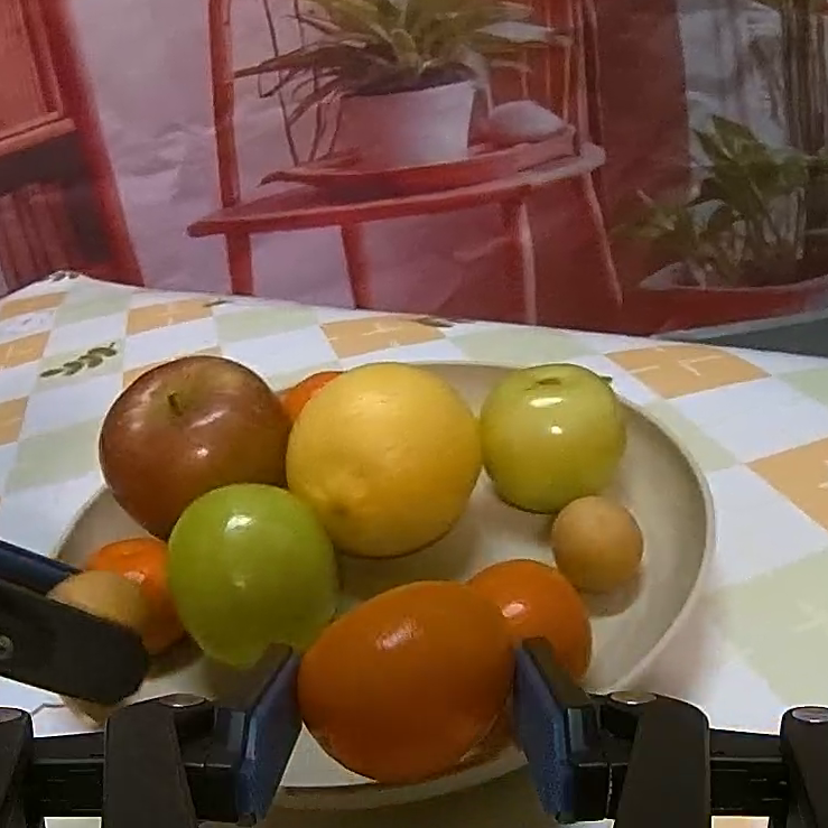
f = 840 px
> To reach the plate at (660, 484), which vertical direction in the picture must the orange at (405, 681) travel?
Up
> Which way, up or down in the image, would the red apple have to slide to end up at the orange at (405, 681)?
Down
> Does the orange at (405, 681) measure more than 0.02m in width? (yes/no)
Yes
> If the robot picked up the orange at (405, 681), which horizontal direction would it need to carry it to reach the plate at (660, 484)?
Right
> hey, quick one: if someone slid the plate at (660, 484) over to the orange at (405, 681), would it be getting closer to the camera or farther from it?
Closer
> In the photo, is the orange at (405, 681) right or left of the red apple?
Right
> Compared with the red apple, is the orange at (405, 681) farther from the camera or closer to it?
Closer
